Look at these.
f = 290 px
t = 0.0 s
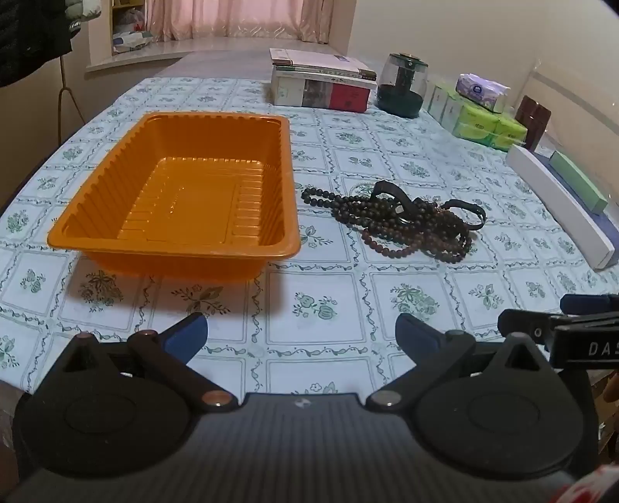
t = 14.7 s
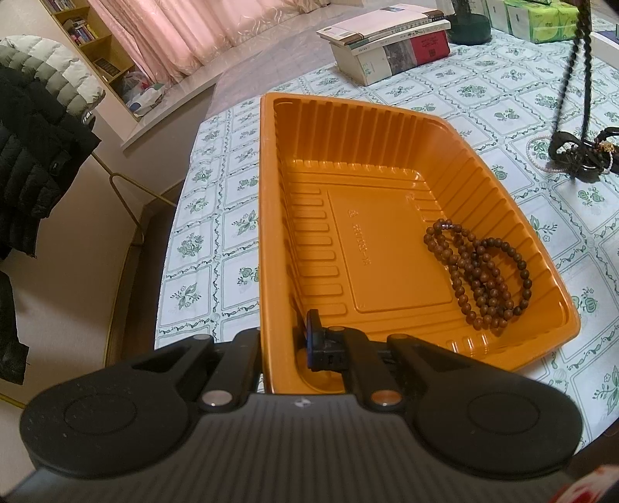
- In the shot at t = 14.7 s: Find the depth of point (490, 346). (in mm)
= 174
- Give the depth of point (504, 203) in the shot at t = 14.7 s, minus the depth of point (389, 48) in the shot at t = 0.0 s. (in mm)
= -1005
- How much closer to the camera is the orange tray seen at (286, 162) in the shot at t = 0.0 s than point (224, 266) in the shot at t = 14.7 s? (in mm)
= 65
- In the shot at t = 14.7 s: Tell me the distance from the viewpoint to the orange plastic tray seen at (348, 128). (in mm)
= 273
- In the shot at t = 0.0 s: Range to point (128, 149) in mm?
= 287
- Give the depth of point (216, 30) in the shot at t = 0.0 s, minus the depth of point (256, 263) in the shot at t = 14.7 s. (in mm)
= 1263
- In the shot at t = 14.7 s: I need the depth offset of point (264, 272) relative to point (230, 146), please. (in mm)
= -413
